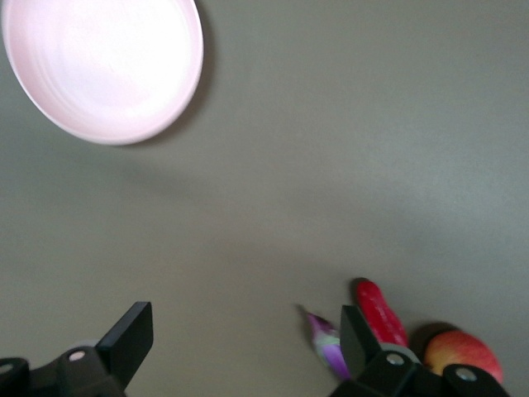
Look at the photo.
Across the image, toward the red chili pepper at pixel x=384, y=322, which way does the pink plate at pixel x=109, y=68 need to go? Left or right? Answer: Right.
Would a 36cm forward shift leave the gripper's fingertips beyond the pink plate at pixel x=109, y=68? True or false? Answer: True.
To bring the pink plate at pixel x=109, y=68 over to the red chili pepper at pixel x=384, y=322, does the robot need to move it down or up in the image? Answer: Down.
